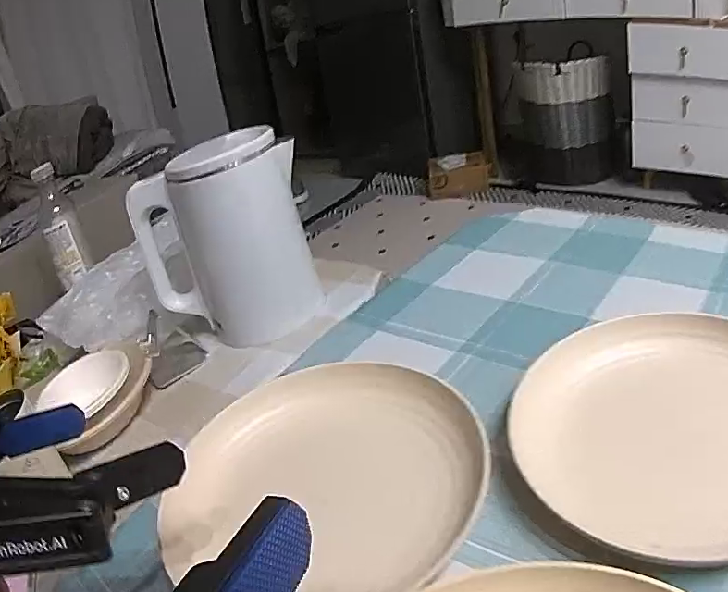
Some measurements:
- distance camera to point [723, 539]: 22.5 centimetres
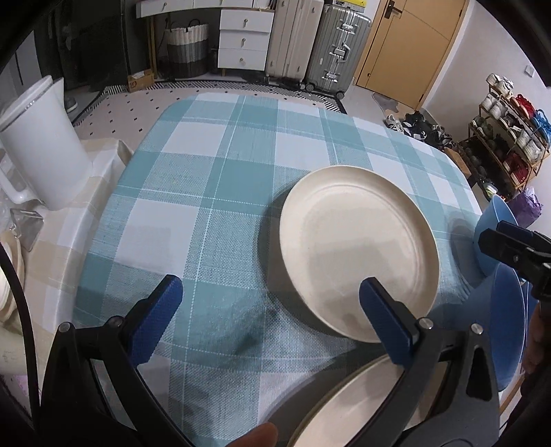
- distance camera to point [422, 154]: 40.1 centimetres
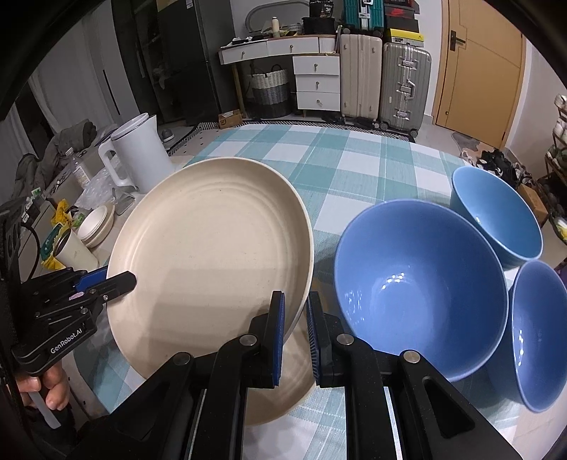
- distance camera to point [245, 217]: 17.7 centimetres
